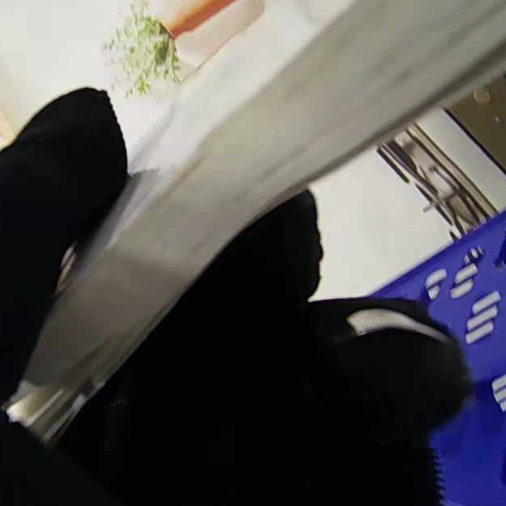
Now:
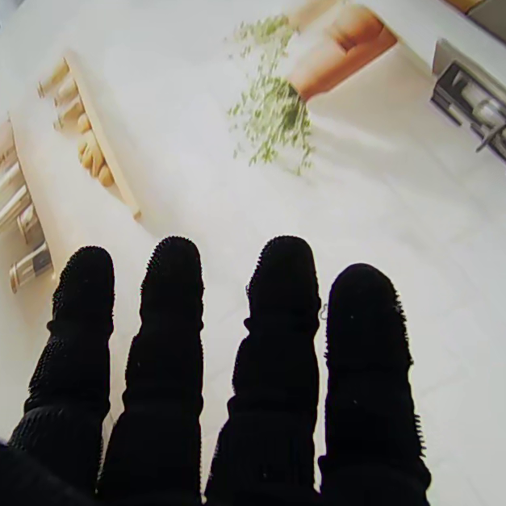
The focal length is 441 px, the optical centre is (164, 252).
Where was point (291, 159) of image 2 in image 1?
[163, 91]
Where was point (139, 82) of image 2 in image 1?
[10, 15]
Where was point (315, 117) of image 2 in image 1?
[184, 53]
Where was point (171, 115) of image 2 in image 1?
[47, 48]
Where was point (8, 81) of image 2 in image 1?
out of view
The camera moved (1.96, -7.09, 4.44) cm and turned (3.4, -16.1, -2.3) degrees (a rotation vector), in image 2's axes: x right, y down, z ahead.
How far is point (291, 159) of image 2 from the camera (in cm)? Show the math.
Same point in image 1: (163, 91)
Lens distortion: small
Corrected for the turn = (163, 91) rotated by (-3.4, 16.1, 2.3) degrees = (295, 117)
Shift in y = 117 − 159 = -42 px
Pixels from centre = 117 − 252 = -135 px
Depth = (focal length × move down − pixels from centre × move ahead) / shift = (441 × (-7.09) − (-135) × 4.44) / (-42) = (-3126.69 − (-599.4)) / (-42) = -2527.29 / (-42) = 60.2 cm
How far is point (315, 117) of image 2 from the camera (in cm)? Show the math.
Same point in image 1: (184, 53)
Lens distortion: small
Corrected for the turn = (184, 53) rotated by (-3.4, 16.1, 2.3) degrees = (319, 77)
Shift in y = 77 − 117 = -40 px
Pixels from centre = 77 − 252 = -175 px
Depth = (focal length × move down − pixels from centre × move ahead) / shift = (441 × (-7.09) − (-175) × 4.44) / (-40) = (-3126.69 − (-777)) / (-40) = -2349.69 / (-40) = 58.7 cm
